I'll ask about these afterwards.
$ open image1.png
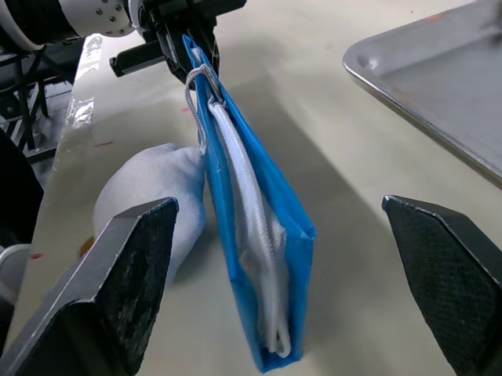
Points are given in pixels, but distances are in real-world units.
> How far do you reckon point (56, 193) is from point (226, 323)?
0.174 m
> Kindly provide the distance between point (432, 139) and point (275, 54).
0.196 m
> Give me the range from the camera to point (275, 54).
0.332 m
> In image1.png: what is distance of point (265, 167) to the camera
0.114 m
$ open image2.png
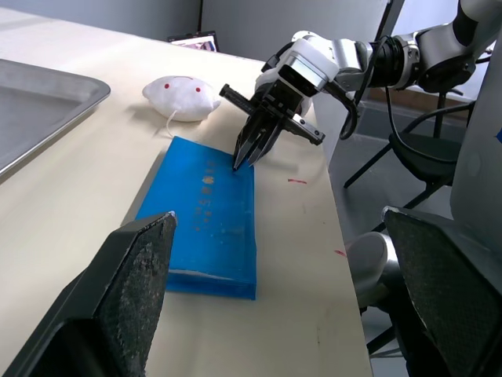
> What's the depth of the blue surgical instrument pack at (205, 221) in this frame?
0.229 m
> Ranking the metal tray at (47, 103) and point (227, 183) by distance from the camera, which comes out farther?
the metal tray at (47, 103)
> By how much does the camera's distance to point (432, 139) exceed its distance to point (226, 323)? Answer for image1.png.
0.061 m
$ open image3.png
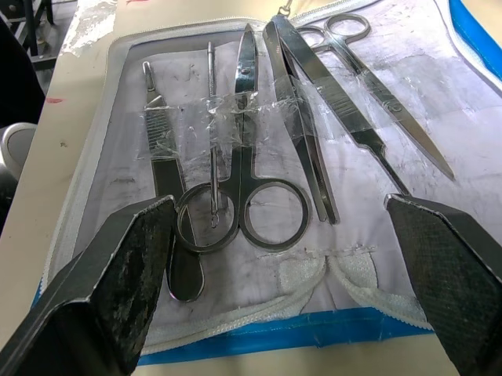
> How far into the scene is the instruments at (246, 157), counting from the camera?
0.116 m
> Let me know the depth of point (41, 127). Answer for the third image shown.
0.137 m
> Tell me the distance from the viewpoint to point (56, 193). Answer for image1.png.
0.232 m
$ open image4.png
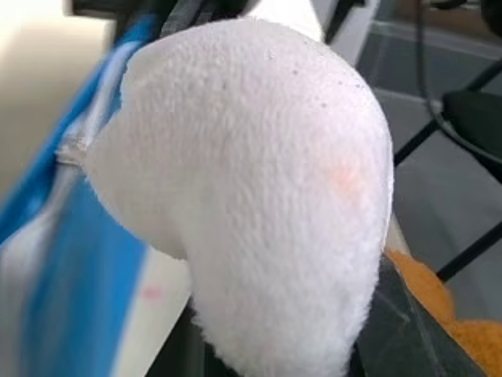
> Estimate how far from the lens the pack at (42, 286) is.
0.123 m
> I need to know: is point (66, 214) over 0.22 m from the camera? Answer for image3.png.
nope
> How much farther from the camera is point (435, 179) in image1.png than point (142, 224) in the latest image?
0.103 m
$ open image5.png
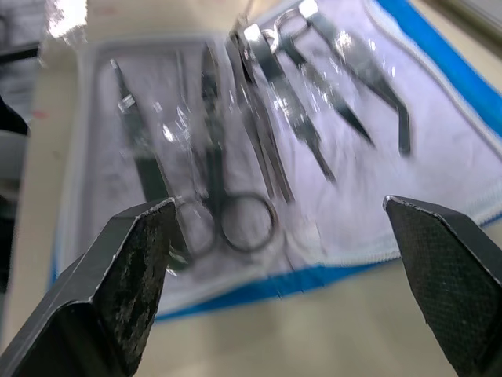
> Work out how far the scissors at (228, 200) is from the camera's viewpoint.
0.124 m
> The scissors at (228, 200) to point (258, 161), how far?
0.022 m
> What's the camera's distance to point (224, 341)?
0.097 m
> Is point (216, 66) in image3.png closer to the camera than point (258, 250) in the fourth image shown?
nope
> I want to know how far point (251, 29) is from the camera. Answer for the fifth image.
0.188 m
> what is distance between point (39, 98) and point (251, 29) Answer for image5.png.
0.126 m
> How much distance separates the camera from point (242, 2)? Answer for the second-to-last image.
0.269 m
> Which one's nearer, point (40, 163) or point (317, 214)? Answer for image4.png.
point (317, 214)
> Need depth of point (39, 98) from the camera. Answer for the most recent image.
0.160 m
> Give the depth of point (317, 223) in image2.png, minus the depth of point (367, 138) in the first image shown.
0.049 m
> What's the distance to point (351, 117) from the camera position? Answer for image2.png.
0.337 m
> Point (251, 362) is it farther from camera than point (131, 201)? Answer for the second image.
nope
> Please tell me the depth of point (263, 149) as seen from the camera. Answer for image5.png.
0.136 m
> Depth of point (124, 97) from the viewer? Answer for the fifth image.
0.158 m
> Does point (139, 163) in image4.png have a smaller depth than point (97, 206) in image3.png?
yep
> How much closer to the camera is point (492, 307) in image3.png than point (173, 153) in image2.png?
0.232 m
